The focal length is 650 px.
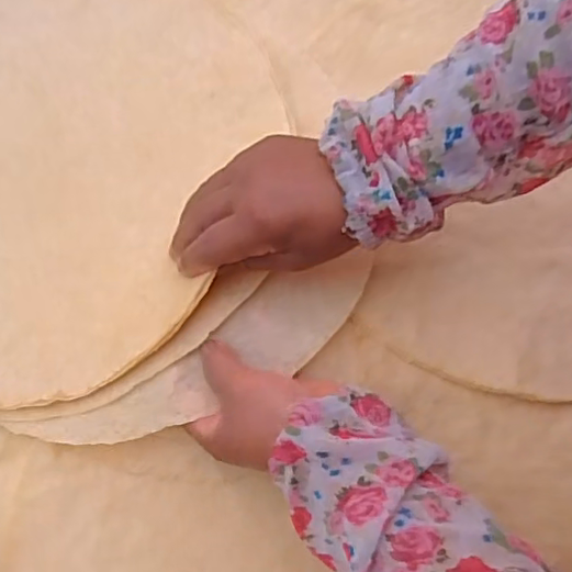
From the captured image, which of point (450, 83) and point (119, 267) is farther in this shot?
point (119, 267)

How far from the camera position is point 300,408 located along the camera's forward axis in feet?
1.15

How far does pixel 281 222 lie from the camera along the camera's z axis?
383 millimetres

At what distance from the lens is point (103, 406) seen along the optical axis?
0.41 metres

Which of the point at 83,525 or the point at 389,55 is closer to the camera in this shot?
the point at 83,525

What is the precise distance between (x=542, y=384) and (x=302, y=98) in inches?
10.83

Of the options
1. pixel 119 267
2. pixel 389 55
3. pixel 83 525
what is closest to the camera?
pixel 83 525

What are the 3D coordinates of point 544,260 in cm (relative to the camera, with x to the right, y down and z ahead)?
(18.1, -1.3, 50.0)

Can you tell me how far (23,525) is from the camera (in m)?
0.40

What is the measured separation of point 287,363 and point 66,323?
0.16 metres

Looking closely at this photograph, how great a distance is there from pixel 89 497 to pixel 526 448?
297 millimetres

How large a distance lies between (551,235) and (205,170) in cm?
25.4

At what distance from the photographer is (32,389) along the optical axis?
41.7 cm

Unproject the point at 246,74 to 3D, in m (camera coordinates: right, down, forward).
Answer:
(-0.034, -0.158, 0.537)

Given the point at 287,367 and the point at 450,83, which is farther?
the point at 287,367

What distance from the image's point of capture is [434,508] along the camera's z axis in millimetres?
325

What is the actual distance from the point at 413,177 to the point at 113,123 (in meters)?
0.25

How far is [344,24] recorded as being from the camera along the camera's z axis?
0.57 m

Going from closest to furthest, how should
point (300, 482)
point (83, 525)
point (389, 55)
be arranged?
point (300, 482)
point (83, 525)
point (389, 55)

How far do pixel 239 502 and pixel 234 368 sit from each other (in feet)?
0.33

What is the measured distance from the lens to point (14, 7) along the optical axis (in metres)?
0.55

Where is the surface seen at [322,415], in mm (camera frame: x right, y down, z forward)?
(19, 72, 353)

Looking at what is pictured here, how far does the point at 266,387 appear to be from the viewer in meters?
0.37
